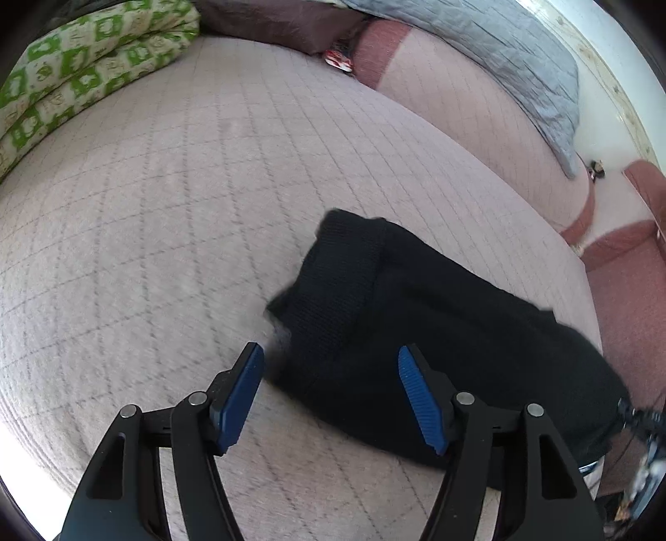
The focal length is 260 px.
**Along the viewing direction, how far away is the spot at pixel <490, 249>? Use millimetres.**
The spot at pixel <490, 249> sits about 249 mm away.

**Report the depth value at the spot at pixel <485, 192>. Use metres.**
That's 0.324 m.

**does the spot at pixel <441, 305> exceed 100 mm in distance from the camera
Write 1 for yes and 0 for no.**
1

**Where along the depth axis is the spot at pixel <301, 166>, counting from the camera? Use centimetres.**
It's 19.4 cm away.

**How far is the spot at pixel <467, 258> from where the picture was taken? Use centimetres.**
Approximately 22.1 cm.

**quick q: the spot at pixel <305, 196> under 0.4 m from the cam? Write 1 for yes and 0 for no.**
1

